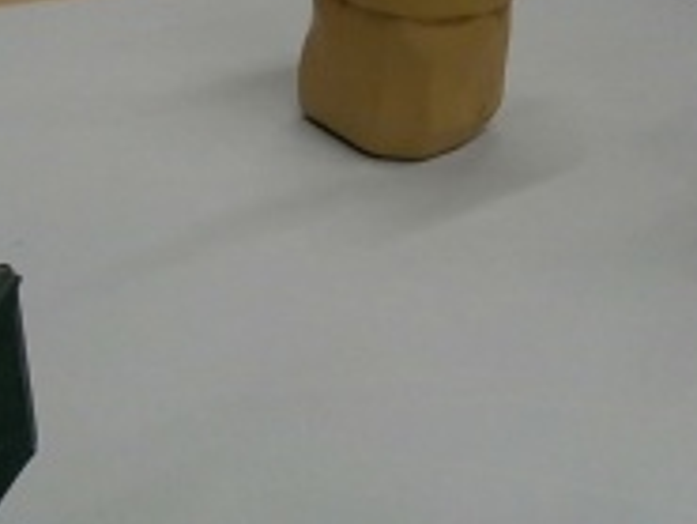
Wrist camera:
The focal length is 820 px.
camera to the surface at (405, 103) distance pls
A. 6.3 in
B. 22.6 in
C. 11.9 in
C. 11.9 in
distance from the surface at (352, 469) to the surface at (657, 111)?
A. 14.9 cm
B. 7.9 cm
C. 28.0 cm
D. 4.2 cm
C. 28.0 cm
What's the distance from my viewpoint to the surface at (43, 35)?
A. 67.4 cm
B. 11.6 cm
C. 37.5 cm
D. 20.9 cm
C. 37.5 cm
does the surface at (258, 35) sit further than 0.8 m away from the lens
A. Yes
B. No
B. No
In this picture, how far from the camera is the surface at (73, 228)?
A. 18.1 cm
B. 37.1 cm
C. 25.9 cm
C. 25.9 cm
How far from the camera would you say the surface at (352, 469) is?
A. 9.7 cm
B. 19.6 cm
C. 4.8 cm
B. 19.6 cm
